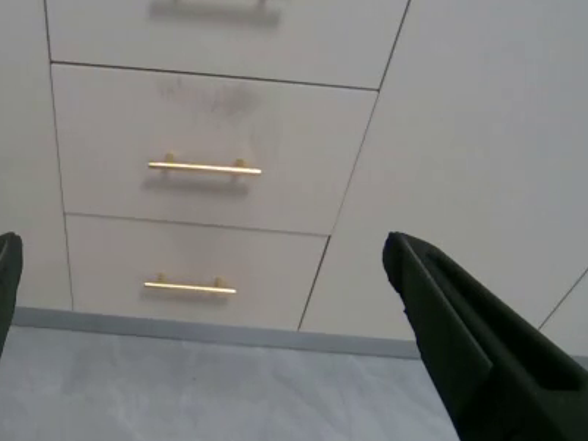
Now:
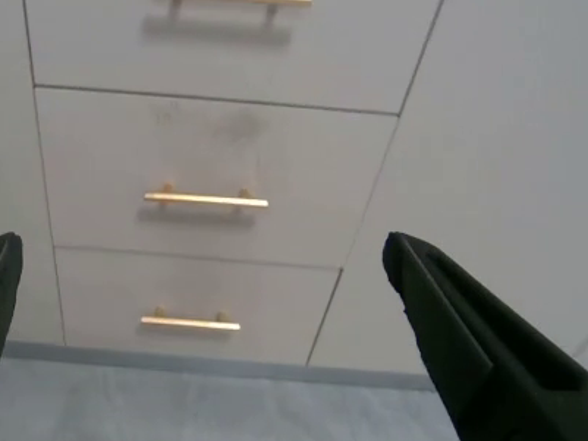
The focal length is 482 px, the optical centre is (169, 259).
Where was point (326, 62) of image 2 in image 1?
[312, 41]
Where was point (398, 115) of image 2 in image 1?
[377, 90]
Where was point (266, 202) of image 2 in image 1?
[259, 171]
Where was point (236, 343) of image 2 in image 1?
[233, 308]
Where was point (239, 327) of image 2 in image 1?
[236, 292]
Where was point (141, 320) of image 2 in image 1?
[144, 284]
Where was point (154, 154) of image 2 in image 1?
[158, 126]
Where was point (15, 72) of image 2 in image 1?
[34, 50]
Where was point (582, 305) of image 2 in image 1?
[551, 272]
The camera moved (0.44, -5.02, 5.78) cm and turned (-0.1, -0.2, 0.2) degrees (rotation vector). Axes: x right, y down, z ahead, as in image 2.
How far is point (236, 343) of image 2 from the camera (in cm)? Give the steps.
In image 1: (233, 308)
Lens distortion: small
With the camera's turn undone = (233, 308) rotated by (0.1, 0.2, -0.2) degrees = (235, 307)
Shift in y = 307 - 343 = -36 px
Pixels from centre = 307 - 259 = 48 px
Depth = (focal length × move down - pixels from centre × move ahead) / shift = (482 × (-5.02) - 48 × 5.78) / (-36) = (-2419.64 - 277.44) / (-36) = -2697.08 / (-36) = 74.9 cm
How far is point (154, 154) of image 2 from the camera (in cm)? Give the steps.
In image 1: (158, 126)
Lens distortion: small
With the camera's turn undone = (158, 126) rotated by (0.1, 0.2, -0.2) degrees = (159, 125)
Shift in y = 125 - 154 = -29 px
Pixels from centre = 125 - 259 = -134 px
Depth = (focal length × move down - pixels from centre × move ahead) / shift = (482 × (-5.02) - (-134) × 5.78) / (-29) = (-2419.64 - (-774.52)) / (-29) = -1645.12 / (-29) = 56.7 cm
